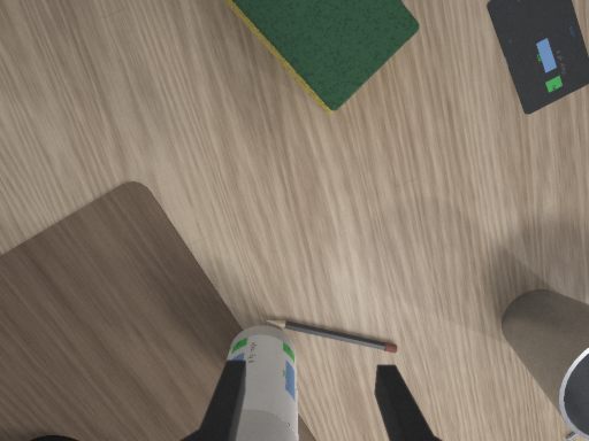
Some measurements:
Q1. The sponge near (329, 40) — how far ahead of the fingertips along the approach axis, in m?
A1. 0.104m

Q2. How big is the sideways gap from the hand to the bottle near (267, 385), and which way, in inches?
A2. 1.0in to the left

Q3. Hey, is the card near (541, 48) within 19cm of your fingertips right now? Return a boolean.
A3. false

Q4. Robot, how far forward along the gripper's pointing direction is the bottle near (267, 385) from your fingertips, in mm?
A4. 73mm

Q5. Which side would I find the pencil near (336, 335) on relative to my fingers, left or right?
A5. right

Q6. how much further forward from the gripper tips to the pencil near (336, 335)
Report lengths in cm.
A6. 14.1cm

